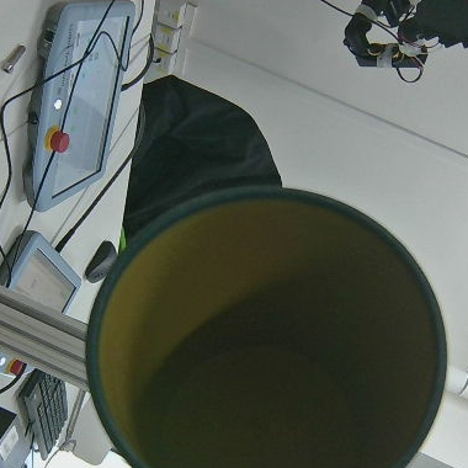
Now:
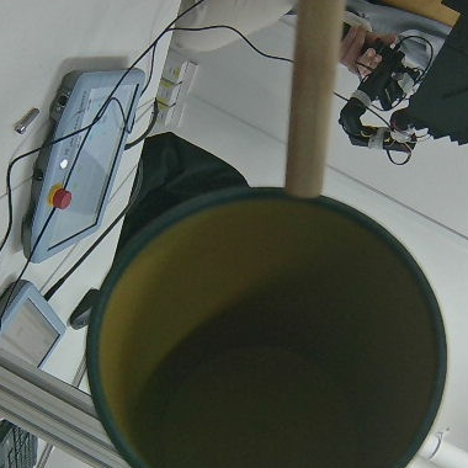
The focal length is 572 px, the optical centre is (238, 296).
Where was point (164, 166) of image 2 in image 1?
[168, 111]
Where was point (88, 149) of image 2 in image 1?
[82, 88]
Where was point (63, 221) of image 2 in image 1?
[64, 165]
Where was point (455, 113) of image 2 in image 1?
[466, 16]
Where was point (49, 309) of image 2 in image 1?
[62, 261]
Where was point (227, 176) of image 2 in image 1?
[235, 117]
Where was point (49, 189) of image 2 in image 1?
[46, 132]
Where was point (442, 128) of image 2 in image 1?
[454, 35]
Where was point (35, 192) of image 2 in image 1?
[31, 137]
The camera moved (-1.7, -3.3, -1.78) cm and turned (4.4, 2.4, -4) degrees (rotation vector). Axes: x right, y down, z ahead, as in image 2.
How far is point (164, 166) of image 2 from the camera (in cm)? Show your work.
Match in image 1: (168, 111)
Lens distortion: small
Corrected for the turn = (168, 111) rotated by (-4.4, -2.4, 4) degrees = (157, 152)
Disparity in y = 152 - 166 = -14 px
Pixels from centre = 152 - 296 = -144 px
Depth = (focal length · move down - pixels from centre · move ahead) / disparity = (572 · (-3.3) - (-144) · (-1.78)) / (-14) = (-1887.6 - 256.32) / (-14) = -2143.92 / (-14) = 153.1 cm
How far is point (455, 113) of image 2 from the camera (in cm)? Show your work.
Match in image 1: (466, 16)
Lens distortion: small
Corrected for the turn = (466, 16) rotated by (-4.4, -2.4, 4) degrees = (448, 87)
Disparity in y = 87 - 113 = -26 px
Pixels from centre = 87 - 296 = -209 px
Depth = (focal length · move down - pixels from centre · move ahead) / disparity = (572 · (-3.3) - (-209) · (-1.78)) / (-26) = (-1887.6 - 372.02) / (-26) = -2259.62 / (-26) = 86.9 cm
